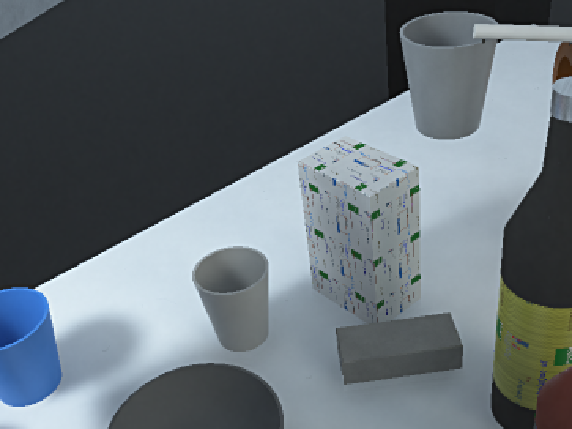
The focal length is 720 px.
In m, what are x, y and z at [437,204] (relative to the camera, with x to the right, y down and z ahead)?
(0.187, -0.012, 0.894)

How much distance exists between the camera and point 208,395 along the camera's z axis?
65.9cm

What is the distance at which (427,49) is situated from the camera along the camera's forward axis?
633 millimetres

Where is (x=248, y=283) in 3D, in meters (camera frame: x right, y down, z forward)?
(-0.038, 0.070, 0.739)

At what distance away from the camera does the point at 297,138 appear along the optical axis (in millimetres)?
2646

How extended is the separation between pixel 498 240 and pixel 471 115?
0.201 meters

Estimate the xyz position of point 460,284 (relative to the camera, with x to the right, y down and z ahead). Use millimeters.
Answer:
(186, 75, 765)

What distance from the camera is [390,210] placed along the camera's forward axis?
0.660 metres

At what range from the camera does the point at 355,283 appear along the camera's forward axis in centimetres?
71.5

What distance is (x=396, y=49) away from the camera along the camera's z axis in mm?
2482

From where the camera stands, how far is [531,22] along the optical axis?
88.81 inches

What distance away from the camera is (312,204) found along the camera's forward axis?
711 mm

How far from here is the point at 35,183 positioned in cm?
259.3
